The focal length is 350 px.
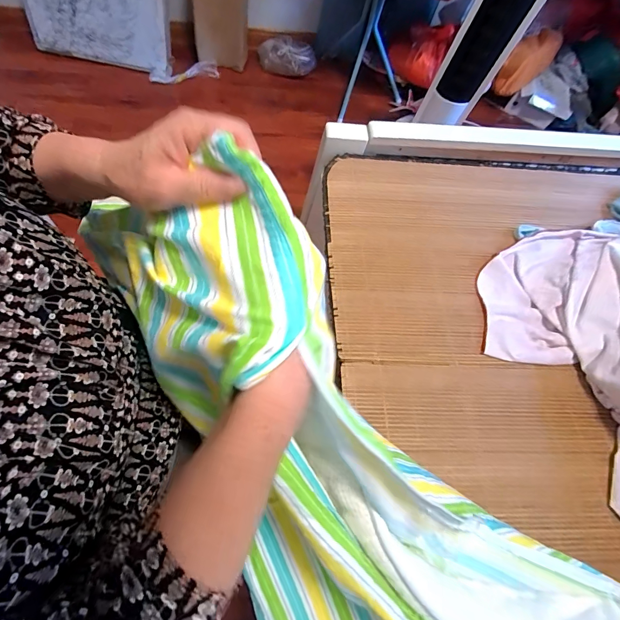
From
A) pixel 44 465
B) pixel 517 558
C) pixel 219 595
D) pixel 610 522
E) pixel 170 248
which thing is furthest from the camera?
pixel 610 522

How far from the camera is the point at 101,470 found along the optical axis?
0.255 m

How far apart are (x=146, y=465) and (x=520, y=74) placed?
1863 millimetres

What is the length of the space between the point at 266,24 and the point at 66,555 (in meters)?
1.989

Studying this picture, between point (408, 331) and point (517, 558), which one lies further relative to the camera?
point (408, 331)

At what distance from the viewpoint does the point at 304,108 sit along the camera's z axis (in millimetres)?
1562

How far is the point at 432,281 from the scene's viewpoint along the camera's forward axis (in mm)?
753

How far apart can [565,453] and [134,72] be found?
1.908 metres

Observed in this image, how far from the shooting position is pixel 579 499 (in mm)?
653

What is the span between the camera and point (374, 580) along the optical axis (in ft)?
1.125

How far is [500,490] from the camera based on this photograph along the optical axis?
0.635 meters

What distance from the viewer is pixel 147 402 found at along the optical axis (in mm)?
371

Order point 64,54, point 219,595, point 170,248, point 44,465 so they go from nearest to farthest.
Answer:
1. point 44,465
2. point 219,595
3. point 170,248
4. point 64,54

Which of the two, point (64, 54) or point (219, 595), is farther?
point (64, 54)

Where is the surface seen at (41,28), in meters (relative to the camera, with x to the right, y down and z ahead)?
(-1.162, -1.220, 1.274)

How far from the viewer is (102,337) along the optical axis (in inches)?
11.08

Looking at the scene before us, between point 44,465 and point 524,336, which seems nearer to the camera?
point 44,465

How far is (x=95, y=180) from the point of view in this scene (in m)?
0.251

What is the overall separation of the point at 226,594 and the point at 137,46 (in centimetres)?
181.3

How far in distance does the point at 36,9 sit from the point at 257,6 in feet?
3.051

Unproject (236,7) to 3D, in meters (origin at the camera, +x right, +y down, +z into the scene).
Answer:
(-0.294, -1.213, 1.253)

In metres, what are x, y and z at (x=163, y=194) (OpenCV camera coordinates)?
(-0.104, -0.083, 0.231)

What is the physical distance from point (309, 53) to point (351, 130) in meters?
0.964
